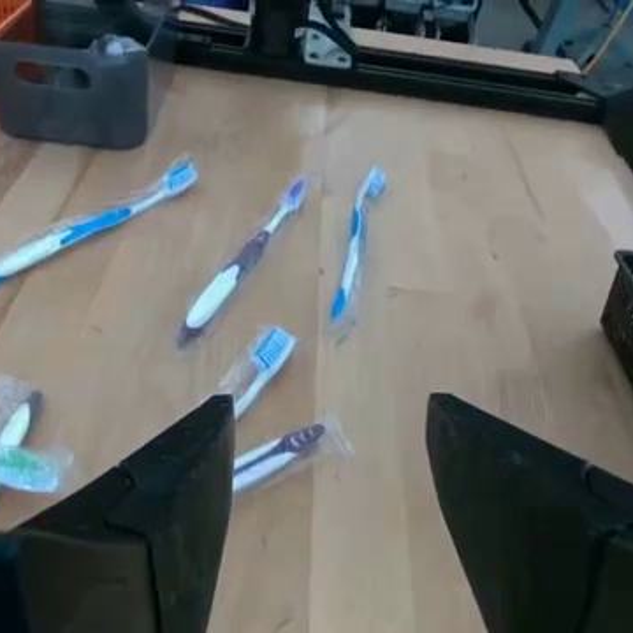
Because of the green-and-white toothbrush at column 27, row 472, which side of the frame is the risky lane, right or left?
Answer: left
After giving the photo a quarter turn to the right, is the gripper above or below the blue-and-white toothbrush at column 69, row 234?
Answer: below
